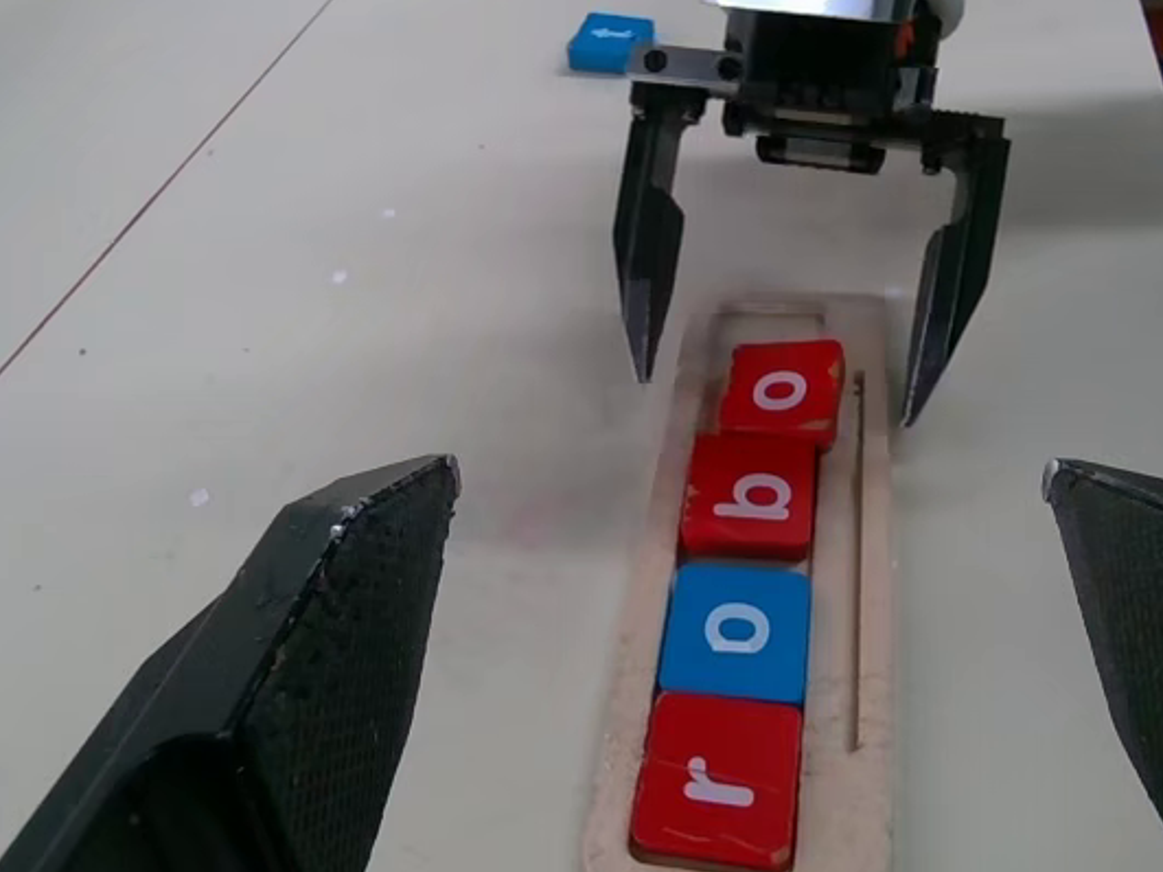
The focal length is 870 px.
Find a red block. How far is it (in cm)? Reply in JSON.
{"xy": [715, 789], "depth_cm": 16.9}
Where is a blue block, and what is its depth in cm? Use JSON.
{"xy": [734, 621], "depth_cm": 19.1}
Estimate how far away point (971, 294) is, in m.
0.209
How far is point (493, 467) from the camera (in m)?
0.232
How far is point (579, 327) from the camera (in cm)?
26.3
